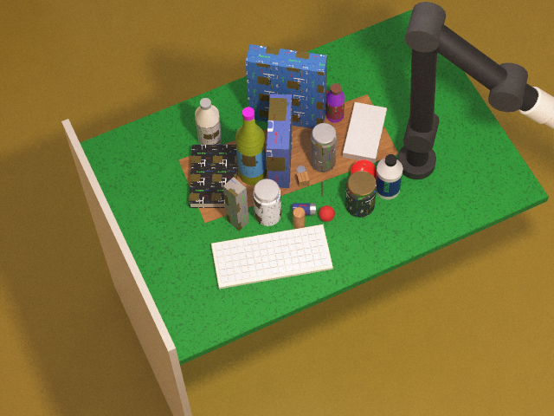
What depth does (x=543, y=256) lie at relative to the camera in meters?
4.20

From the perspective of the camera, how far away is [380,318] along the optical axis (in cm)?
409.8

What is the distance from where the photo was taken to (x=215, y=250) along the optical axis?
10.431 feet

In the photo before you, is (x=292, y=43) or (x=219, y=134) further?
(x=292, y=43)

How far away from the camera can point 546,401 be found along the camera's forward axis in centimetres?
394.6

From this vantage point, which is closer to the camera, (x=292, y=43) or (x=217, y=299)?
(x=217, y=299)

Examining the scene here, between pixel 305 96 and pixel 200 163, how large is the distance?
1.117 ft

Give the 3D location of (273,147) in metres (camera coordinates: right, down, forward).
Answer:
(-0.010, -0.154, 3.107)

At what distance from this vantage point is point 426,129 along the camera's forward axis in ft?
10.20

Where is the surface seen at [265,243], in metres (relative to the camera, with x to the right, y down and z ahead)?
(-0.031, 0.094, 3.186)

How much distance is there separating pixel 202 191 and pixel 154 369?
87.1cm

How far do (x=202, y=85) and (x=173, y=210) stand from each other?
54.90 inches

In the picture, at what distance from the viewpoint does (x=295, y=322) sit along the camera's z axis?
409.6 centimetres

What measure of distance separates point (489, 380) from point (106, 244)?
52.98 inches

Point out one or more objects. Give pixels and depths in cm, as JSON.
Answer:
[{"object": "box", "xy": [364, 132], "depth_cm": 333.2}, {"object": "keyboard", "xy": [271, 256], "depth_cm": 316.4}]

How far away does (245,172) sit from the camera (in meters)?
3.23

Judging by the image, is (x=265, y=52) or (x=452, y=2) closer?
(x=265, y=52)

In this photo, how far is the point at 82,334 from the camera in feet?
13.42
